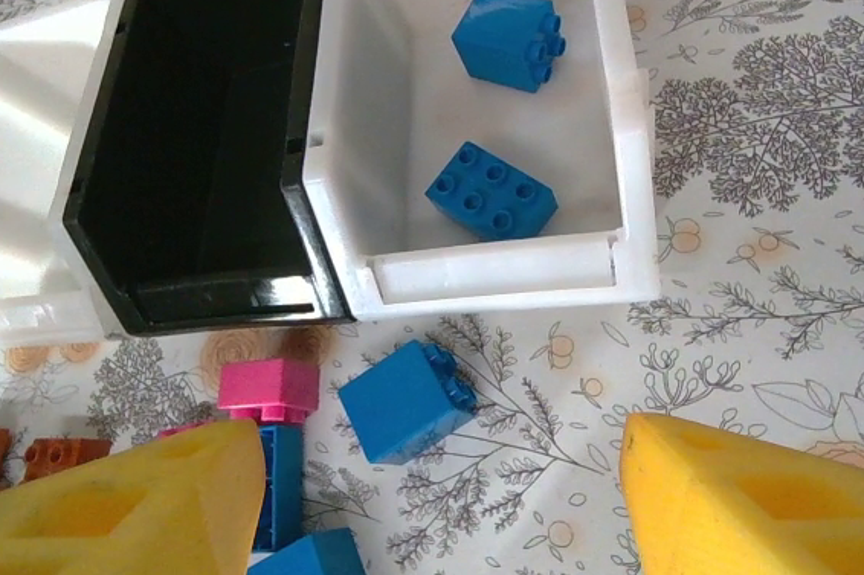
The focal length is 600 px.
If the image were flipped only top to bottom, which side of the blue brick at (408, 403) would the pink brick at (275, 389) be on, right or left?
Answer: left
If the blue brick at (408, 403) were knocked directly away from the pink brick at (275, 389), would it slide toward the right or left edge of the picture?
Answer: right
